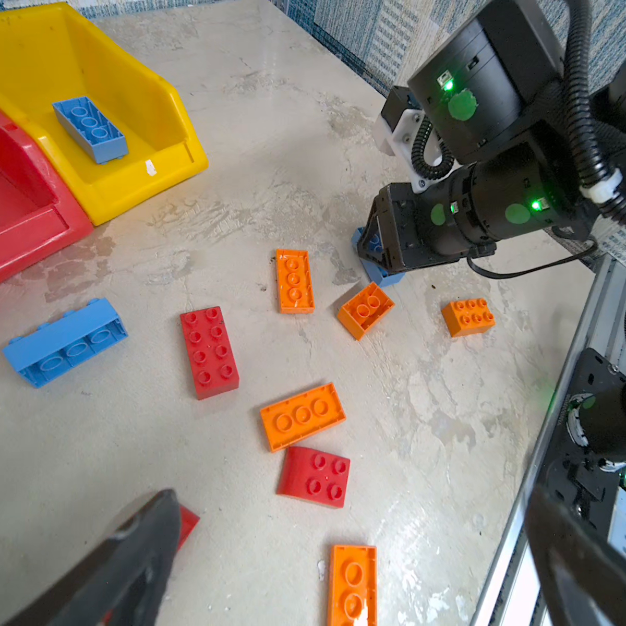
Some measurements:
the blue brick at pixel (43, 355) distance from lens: 9 inches
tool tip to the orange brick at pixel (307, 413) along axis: 6 inches
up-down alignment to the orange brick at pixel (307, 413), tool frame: 5 inches down
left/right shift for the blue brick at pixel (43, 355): 8 inches to the left
